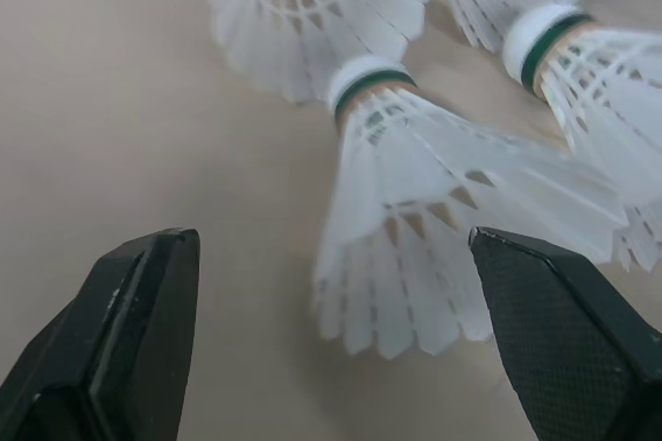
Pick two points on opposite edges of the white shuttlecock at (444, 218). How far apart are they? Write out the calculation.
Actual size ≈ 6.5 cm
Endpoints: (376, 347), (492, 130)
Size in the image = √((492 - 376)² + (347 - 130)²) = 246 px
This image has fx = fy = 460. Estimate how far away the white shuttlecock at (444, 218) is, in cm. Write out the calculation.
Distance = focal length · actual size / size in the image = 460 · 6.5 / 246 = 12.2 cm
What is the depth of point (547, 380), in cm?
7.2
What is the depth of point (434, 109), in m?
0.127
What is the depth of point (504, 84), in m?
0.161
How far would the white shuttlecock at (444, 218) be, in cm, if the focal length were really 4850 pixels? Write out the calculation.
Distance = focal length · actual size / size in the image = 4850 · 6.5 / 246 = 128.2 cm
